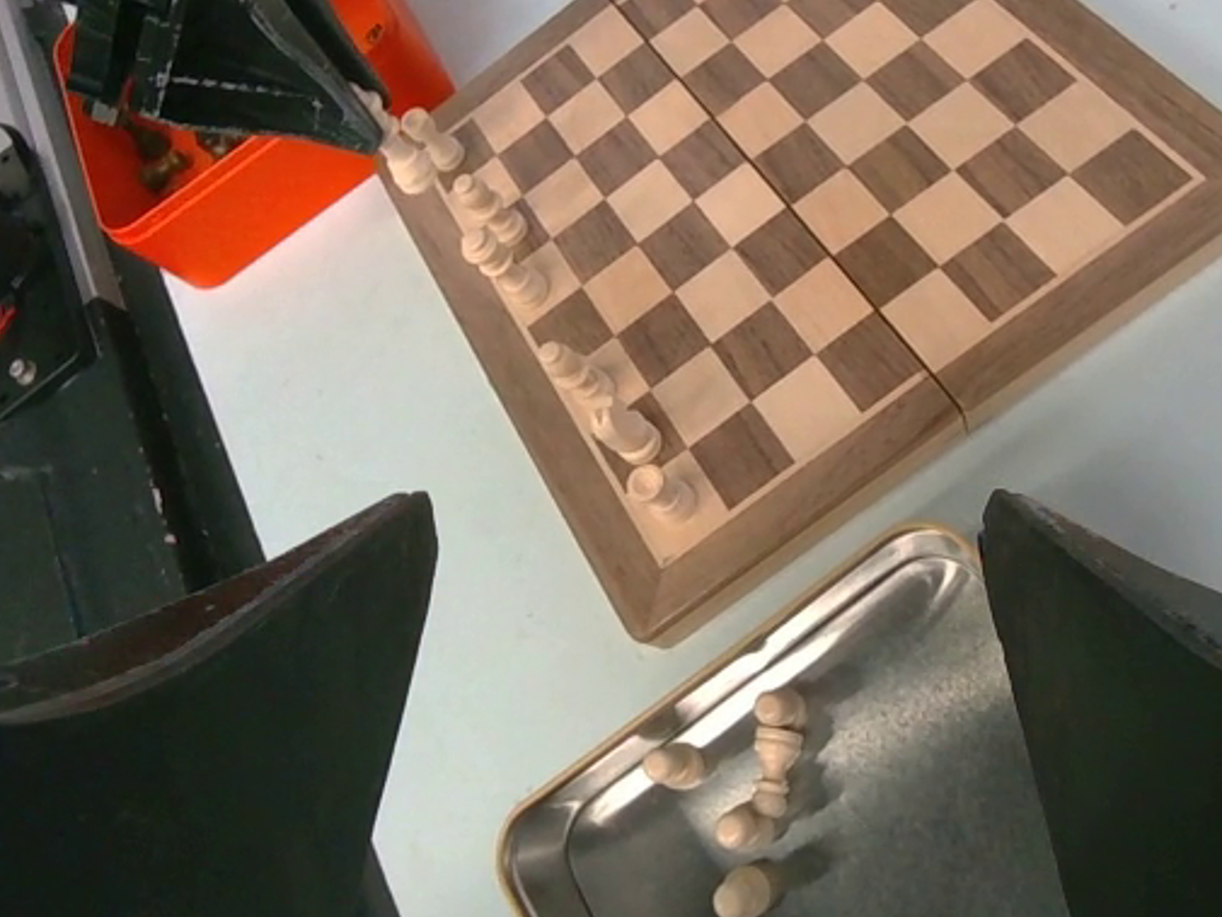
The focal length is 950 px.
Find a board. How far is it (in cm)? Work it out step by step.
Location: (838, 172)
Opposite edges: (505, 404), (1073, 0)
Span in the image = √((1073 − 505)² + (404 − 0)²) = 697 px
Physical span ≈ 28.4 cm
Distance = focal length × physical span ÷ span in the image = 950 × 28.4 ÷ 697 = 38.7 cm
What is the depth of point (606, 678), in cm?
36.5
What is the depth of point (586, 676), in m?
0.367
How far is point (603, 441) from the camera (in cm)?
37.3
